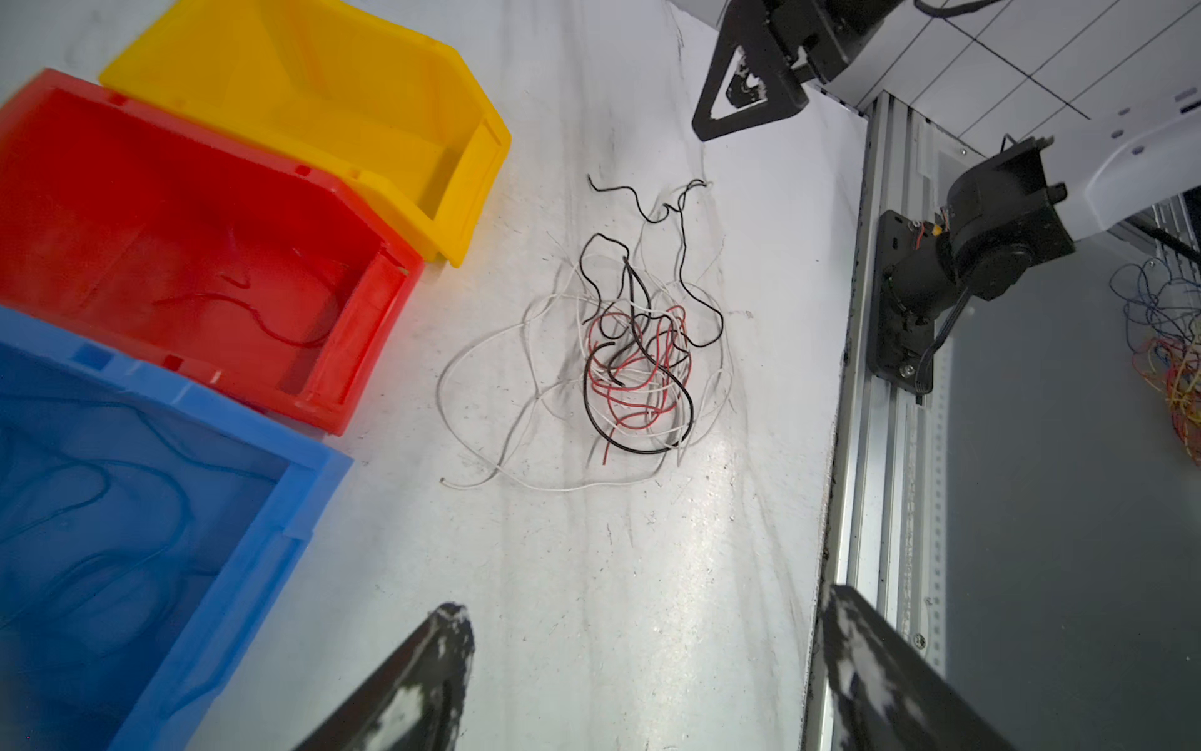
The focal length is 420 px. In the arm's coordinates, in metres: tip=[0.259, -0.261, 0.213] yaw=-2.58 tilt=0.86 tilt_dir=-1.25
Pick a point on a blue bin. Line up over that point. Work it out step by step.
Blue bin: at (164, 496)
Going straight down, the gripper lands at: (539, 572)
Error right in the picture ≈ -0.204 m
Error up in the picture ≈ 0.038 m
Picture right, in the arm's axes = (cos(yaw), sin(yaw)) = (cos(-2.58), sin(-2.58)) = (-0.846, -0.533)
Picture up, in the arm's axes = (-sin(yaw), cos(yaw)) = (0.533, -0.846)
Move = error right × picture right + error up × picture up = -0.204 × (-0.846, -0.533) + 0.038 × (0.533, -0.846) = (0.193, 0.077) m
New position = tip + move = (0.259, -0.261) + (0.193, 0.077) = (0.452, -0.184) m
Length of the move = √(0.193² + 0.077²) = 0.208 m
Lined up before the move (within 0.02 m)? 0.208 ≥ 0.02, so no
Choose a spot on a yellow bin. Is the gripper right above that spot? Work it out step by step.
Yellow bin: at (310, 79)
Going straight down, the gripper lands at: (539, 572)
Error right in the picture ≈ -0.190 m
Error up in the picture ≈ 0.314 m
Picture right, in the arm's axes = (cos(yaw), sin(yaw)) = (cos(-2.58), sin(-2.58)) = (-0.846, -0.533)
Picture up, in the arm's axes = (-sin(yaw), cos(yaw)) = (0.533, -0.846)
Move = error right × picture right + error up × picture up = -0.190 × (-0.846, -0.533) + 0.314 × (0.533, -0.846) = (0.328, -0.164) m
New position = tip + move = (0.259, -0.261) + (0.328, -0.164) = (0.587, -0.425) m
Length of the move = √(0.328² + (-0.164)²) = 0.367 m
Lined up (within 0.02 m)? 0.367 ≥ 0.02, so no
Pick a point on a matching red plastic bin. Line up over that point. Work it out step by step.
Matching red plastic bin: at (185, 246)
Going straight down, the gripper lands at: (539, 572)
Error right in the picture ≈ -0.234 m
Error up in the picture ≈ 0.182 m
Picture right, in the arm's axes = (cos(yaw), sin(yaw)) = (cos(-2.58), sin(-2.58)) = (-0.846, -0.533)
Picture up, in the arm's axes = (-sin(yaw), cos(yaw)) = (0.533, -0.846)
Move = error right × picture right + error up × picture up = -0.234 × (-0.846, -0.533) + 0.182 × (0.533, -0.846) = (0.295, -0.029) m
New position = tip + move = (0.259, -0.261) + (0.295, -0.029) = (0.554, -0.290) m
Length of the move = √(0.295² + (-0.029)²) = 0.296 m
Lined up before the move (within 0.02 m)? 0.296 ≥ 0.02, so no
